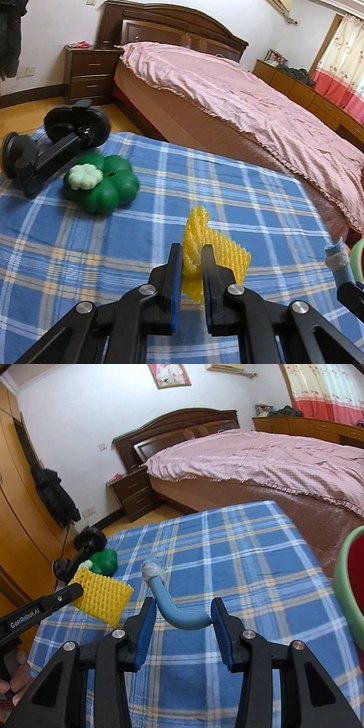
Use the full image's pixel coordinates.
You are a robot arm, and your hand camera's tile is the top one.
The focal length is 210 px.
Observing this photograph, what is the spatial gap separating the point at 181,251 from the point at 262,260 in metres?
0.173

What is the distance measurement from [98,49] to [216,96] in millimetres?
1091

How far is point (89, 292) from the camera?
0.155 m

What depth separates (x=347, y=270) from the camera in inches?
4.56

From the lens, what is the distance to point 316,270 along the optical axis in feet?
0.791

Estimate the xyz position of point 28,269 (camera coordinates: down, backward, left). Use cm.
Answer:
(8.0, -14.6, 15.1)

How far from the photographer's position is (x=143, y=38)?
1620 millimetres

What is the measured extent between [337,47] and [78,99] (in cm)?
354.4

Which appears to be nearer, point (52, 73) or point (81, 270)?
point (81, 270)

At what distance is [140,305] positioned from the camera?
0.210 feet

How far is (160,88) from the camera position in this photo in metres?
1.154

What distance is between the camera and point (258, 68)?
2972 mm

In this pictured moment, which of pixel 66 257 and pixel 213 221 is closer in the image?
pixel 66 257

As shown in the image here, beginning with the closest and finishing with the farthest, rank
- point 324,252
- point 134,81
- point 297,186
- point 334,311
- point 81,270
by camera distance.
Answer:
point 81,270
point 334,311
point 324,252
point 297,186
point 134,81

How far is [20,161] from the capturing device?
0.573ft

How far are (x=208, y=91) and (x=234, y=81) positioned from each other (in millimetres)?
741

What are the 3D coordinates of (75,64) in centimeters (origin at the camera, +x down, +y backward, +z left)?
(-92.2, -126.2, 83.1)
